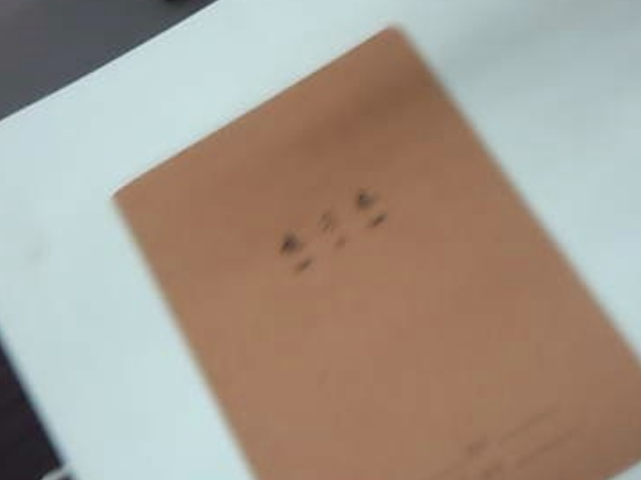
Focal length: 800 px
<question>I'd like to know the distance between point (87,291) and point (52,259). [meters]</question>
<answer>approx 0.030 m</answer>
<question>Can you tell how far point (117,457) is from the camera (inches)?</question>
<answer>That's 15.6 in.</answer>
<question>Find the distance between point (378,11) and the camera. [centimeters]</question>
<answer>It's roughly 44.3 cm from the lens.</answer>
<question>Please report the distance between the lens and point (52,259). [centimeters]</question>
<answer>The depth is 44.4 cm.</answer>
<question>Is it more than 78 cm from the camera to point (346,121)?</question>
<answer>No</answer>
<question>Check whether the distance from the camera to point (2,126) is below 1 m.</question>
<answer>Yes</answer>
